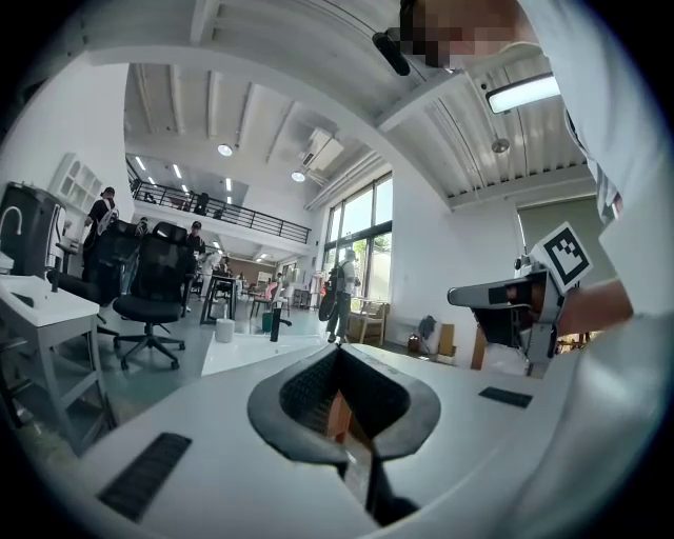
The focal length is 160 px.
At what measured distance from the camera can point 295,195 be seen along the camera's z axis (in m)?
7.249

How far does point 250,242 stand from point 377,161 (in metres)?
5.993

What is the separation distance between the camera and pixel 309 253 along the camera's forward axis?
7.283 m

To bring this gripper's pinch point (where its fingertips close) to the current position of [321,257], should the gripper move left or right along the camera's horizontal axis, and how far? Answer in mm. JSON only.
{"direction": "left", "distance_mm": 591}

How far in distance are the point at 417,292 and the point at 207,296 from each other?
3644 mm

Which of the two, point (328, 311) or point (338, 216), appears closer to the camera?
point (328, 311)

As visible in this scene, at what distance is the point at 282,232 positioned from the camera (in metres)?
7.008

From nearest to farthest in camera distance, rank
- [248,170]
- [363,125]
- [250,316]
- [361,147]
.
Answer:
[363,125], [250,316], [361,147], [248,170]

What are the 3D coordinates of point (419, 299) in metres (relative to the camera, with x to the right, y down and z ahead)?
(1.624, 0.631, 2.832)

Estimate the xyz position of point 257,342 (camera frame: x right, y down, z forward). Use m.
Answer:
(-0.399, 0.388, 0.721)

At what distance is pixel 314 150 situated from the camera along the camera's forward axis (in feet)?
14.416

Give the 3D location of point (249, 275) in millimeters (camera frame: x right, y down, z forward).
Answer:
(-4313, 419, 7363)

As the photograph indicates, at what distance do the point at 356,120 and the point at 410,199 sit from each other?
2.634 m

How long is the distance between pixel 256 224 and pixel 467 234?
701.7cm

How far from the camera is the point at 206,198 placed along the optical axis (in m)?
5.106

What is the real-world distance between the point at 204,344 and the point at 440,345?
3.355 metres

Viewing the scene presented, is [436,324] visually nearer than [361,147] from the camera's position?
Yes

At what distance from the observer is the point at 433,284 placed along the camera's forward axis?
267.1cm

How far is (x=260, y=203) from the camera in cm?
639.9

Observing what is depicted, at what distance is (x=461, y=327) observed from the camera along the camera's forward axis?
2.086 m

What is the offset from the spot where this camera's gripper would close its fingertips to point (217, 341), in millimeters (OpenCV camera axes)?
(-559, 296, 492)

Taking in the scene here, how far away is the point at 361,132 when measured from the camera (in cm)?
136.8

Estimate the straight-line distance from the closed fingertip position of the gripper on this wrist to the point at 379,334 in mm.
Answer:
3141

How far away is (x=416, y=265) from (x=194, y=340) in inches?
147.54

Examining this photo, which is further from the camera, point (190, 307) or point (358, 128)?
point (190, 307)

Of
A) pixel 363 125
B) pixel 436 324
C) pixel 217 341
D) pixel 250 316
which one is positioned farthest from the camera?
pixel 250 316

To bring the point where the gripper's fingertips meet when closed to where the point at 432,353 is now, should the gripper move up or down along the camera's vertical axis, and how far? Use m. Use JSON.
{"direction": "down", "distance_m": 1.367}
